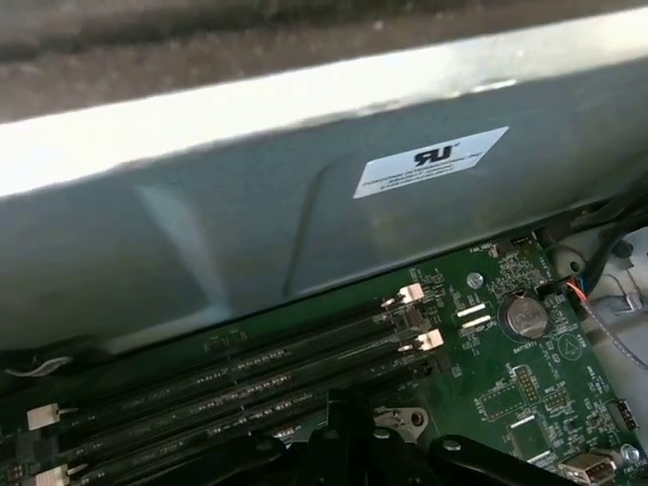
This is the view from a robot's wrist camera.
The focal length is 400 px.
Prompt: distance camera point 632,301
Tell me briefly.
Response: 21.5 centimetres from the camera.

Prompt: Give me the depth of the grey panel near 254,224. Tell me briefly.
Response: I'd estimate 7.9 centimetres.

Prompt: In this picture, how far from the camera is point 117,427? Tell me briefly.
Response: The camera is 14.6 centimetres from point 117,427.

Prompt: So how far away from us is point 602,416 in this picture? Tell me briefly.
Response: Looks like 18.1 centimetres.

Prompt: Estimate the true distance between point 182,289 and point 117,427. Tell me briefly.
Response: About 7.6 centimetres apart.

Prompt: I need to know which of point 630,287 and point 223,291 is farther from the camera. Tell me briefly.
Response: My answer is point 630,287.

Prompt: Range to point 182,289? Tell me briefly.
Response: It's 11.0 centimetres away.

